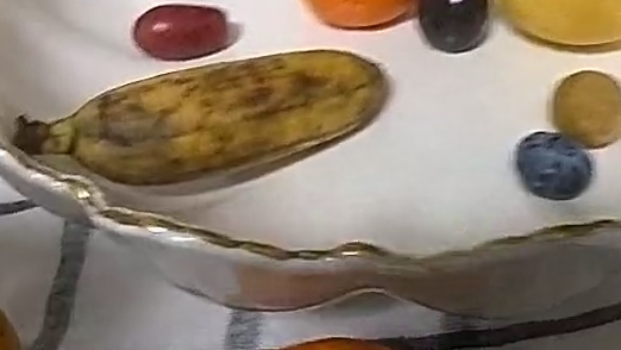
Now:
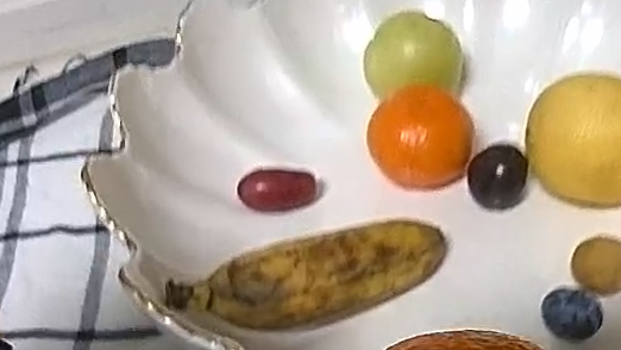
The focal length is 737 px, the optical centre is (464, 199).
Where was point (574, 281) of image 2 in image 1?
[553, 126]
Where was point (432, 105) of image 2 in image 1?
out of view
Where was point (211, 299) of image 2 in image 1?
[74, 140]
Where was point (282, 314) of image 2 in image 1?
[168, 160]
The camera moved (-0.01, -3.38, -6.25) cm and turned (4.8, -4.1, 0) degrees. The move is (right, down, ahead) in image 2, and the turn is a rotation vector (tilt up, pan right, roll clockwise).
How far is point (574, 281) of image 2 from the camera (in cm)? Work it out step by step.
Same point in image 1: (553, 126)
Lens distortion: small
Corrected for the turn = (553, 126) rotated by (-4.8, 4.1, 0) degrees = (607, 188)
Disparity in y = 188 - 281 = -93 px
Pixels from centre = 188 - 199 = -11 px
Depth = (focal length * move down - pixels from centre * move ahead) / disparity = (737 * (-3.38) - (-11) * (-6.25)) / (-93) = (-2491.06 - 68.75) / (-93) = -2559.81 / (-93) = 27.5 cm
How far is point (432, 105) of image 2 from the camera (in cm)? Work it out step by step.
Same point in image 1: out of view, so can't triangulate
Depth by eye ≈ 30.8 cm
